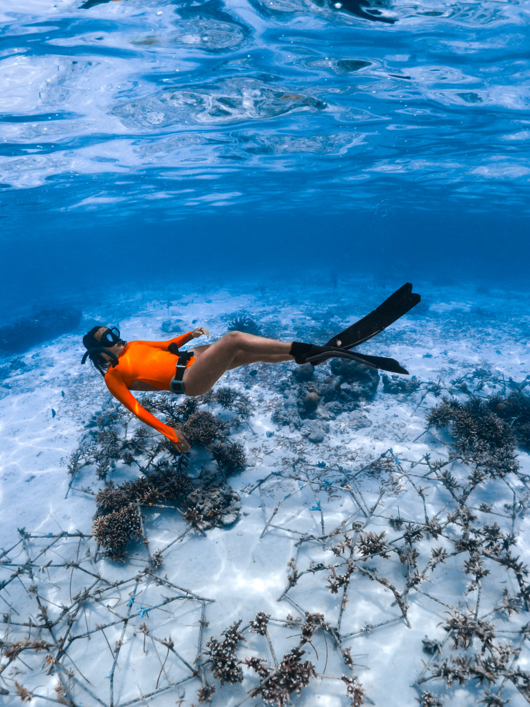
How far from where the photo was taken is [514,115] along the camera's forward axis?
1352 centimetres

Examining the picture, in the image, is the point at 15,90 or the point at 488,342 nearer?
the point at 15,90

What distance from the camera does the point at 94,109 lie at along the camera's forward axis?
40.4 feet

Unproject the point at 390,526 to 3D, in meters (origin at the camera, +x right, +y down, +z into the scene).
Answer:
(2.19, 3.03, 5.42)

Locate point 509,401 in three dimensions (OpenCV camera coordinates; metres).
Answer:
(6.70, 1.31, 8.51)

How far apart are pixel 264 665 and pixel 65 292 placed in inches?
2466

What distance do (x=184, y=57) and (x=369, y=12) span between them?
5.62 metres

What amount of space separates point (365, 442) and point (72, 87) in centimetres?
1506

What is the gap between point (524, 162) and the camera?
1941 cm

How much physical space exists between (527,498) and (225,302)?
82.5ft

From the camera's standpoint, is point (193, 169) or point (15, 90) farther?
point (193, 169)

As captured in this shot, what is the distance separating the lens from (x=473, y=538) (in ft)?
16.3

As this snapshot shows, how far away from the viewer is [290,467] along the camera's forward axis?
693 centimetres

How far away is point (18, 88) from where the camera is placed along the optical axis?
34.3ft

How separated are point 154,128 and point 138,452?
1483 centimetres

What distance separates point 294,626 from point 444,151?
23.6m

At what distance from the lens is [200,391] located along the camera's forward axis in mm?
5145

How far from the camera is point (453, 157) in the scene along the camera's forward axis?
64.2 feet

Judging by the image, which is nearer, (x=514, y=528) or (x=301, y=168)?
(x=514, y=528)

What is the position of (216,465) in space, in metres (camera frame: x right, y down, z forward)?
(-1.09, 2.52, 6.99)

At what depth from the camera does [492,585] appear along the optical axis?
14.9 feet

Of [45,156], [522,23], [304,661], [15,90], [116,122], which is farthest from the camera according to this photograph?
[45,156]

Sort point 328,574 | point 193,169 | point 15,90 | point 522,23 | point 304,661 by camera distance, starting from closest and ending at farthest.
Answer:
1. point 304,661
2. point 328,574
3. point 522,23
4. point 15,90
5. point 193,169
